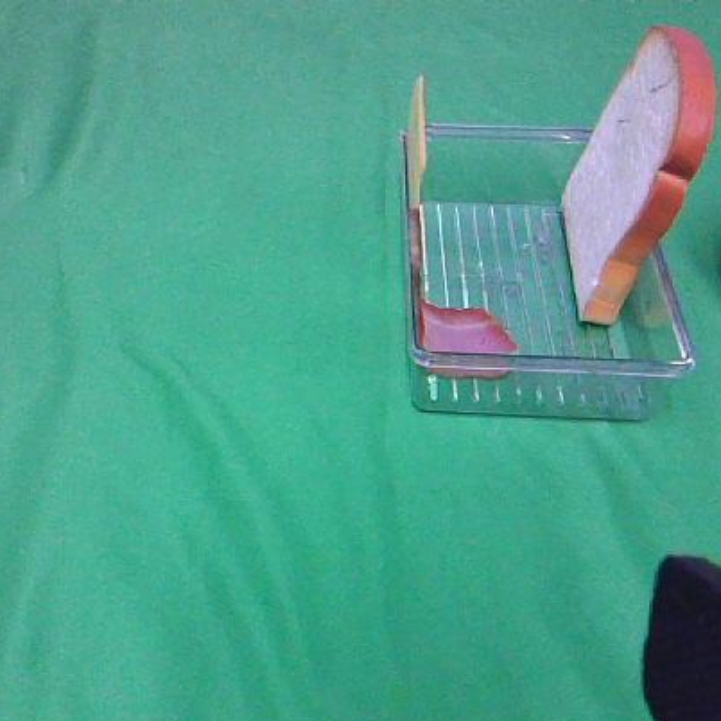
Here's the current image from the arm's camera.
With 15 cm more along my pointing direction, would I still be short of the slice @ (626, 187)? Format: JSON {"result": true}
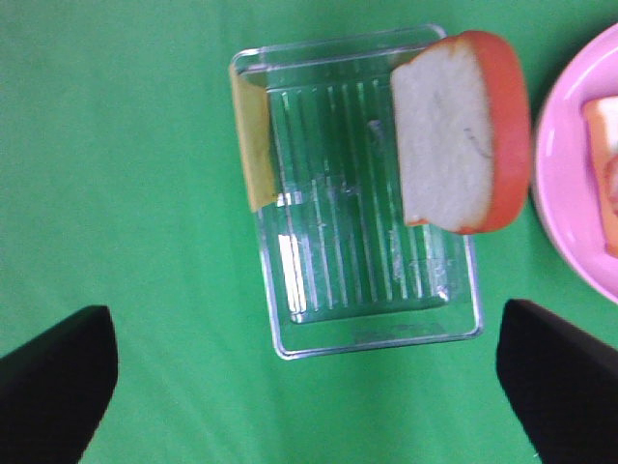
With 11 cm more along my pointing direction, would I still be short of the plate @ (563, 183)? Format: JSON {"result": true}
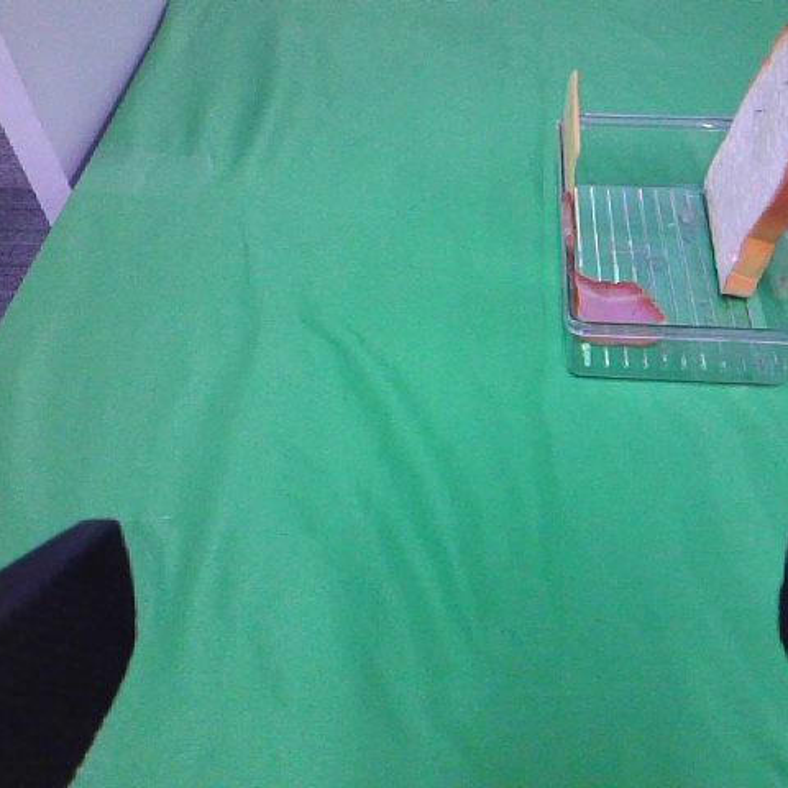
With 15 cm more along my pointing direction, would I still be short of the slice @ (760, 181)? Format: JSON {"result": true}
